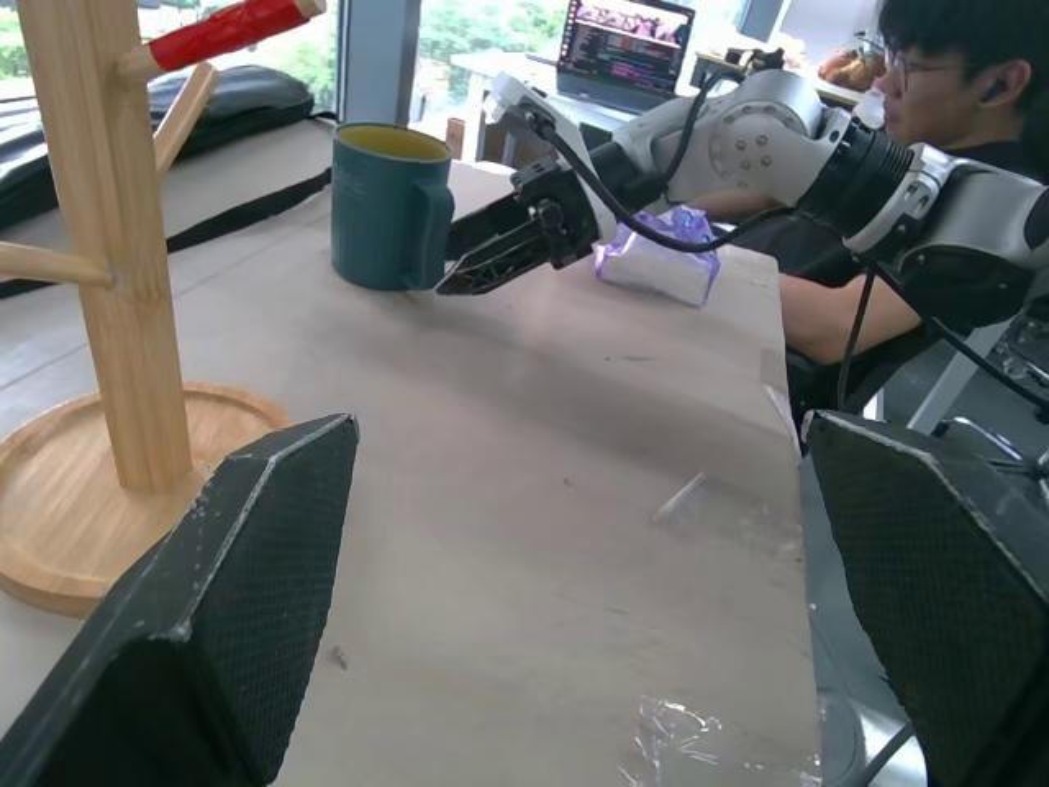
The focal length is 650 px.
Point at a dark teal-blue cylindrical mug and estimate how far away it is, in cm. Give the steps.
Location: (390, 197)
Edge pixels: (390, 289), (394, 127)
Apparent size = √((394 − 390)² + (289 − 127)²) = 162 px
Physical size ≈ 11.2 cm
Distance from the camera = focal length × physical size / apparent size = 650 × 11.2 / 162 = 44.9 cm
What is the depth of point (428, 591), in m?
0.261
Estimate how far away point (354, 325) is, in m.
0.415
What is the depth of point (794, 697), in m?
0.260
